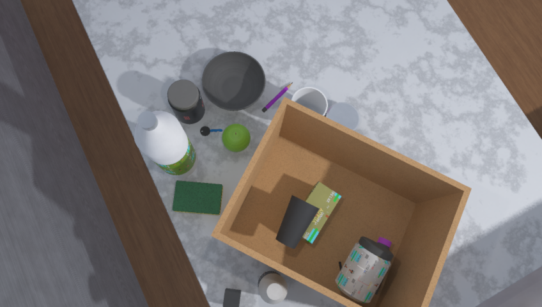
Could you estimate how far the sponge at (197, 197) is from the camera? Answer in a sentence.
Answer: The distance from the camera to the sponge at (197, 197) comes out to 35 in.
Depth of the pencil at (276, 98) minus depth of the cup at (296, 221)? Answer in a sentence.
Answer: In this image, the pencil at (276, 98) is behind the cup at (296, 221) by roughly 7 in.
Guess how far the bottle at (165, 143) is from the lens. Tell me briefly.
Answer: The depth at the bottle at (165, 143) is 27 in.
